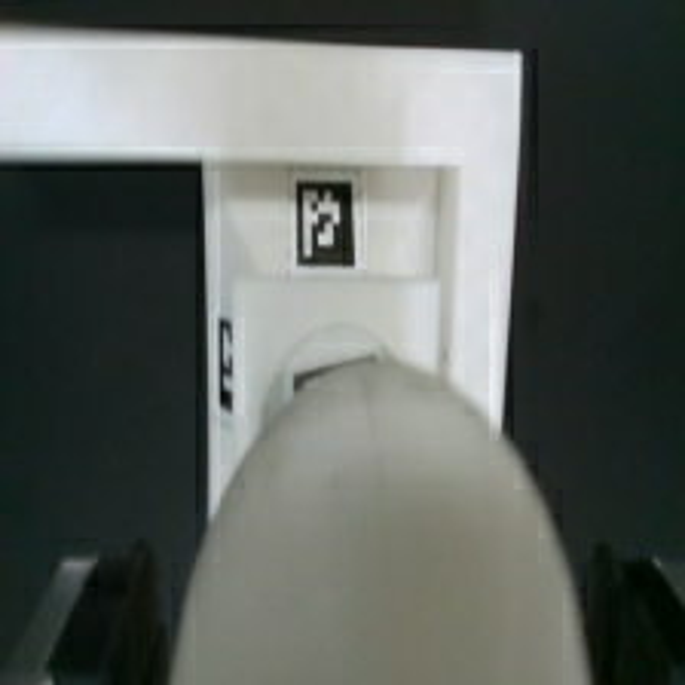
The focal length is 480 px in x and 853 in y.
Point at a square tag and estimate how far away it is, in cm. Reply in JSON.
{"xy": [325, 230], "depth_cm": 17.0}
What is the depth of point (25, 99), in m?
0.141
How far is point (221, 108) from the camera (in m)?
0.149
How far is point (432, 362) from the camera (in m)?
0.135
